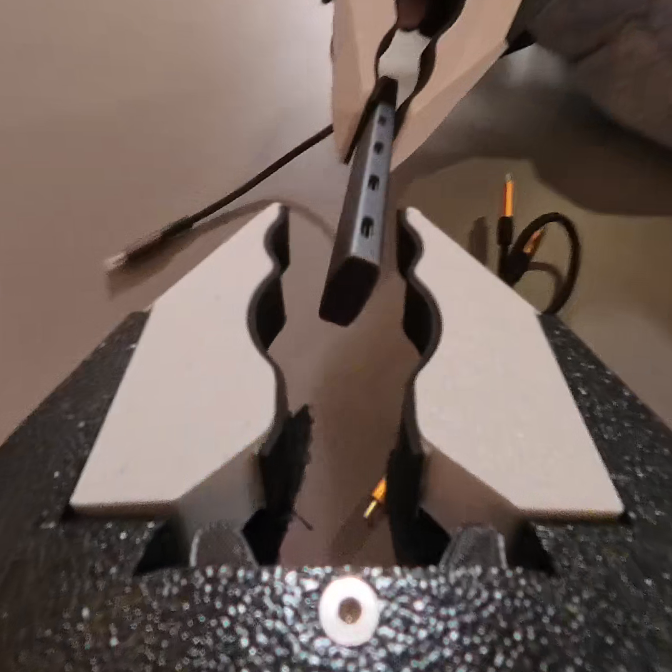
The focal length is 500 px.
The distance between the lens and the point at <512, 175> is 27.7 cm.
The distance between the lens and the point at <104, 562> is 6.2 cm.
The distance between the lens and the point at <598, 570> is 6.1 cm.
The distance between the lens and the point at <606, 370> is 8.5 cm.
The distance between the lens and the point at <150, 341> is 8.9 cm.
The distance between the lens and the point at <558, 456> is 7.2 cm.
